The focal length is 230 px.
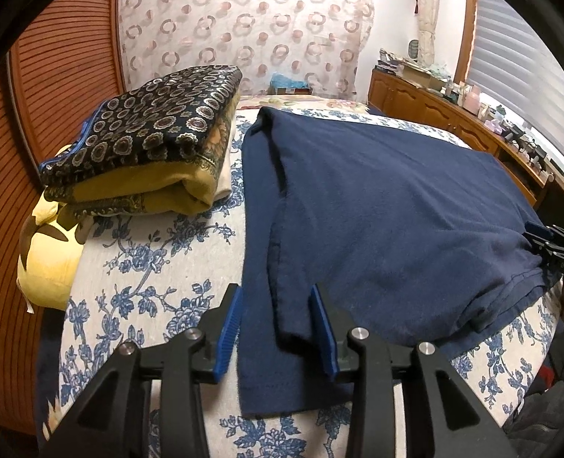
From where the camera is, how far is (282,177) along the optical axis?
19.4cm

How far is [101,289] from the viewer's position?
0.380 feet

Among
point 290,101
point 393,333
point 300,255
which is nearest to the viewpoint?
point 393,333

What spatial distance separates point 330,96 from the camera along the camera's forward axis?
1907 mm

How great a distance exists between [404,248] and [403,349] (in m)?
0.094

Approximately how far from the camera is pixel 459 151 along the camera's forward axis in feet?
1.061

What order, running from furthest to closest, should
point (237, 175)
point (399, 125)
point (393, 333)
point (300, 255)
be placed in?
point (399, 125) → point (237, 175) → point (300, 255) → point (393, 333)

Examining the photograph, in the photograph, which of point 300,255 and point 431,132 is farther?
point 431,132

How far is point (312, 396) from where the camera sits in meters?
0.090

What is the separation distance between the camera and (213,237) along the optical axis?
6.11 inches

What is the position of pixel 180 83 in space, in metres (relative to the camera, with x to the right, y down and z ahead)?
(-0.106, -0.156, 0.189)

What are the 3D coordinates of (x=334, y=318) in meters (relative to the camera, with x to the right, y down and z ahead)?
(0.021, 0.035, 0.084)

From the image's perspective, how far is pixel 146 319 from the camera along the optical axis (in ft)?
0.359

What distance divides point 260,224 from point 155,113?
121mm

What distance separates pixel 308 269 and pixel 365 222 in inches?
2.39

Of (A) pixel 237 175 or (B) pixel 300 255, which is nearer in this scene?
(B) pixel 300 255

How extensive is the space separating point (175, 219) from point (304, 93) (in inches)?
74.84

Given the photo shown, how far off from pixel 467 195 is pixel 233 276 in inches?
11.29

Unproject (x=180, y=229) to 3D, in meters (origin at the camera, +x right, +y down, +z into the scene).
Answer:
(-0.075, 0.000, 0.158)

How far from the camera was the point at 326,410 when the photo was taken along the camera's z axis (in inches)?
3.37

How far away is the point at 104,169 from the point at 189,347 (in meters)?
0.137

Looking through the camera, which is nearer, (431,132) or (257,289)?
(257,289)

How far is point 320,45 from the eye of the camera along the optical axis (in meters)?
1.528
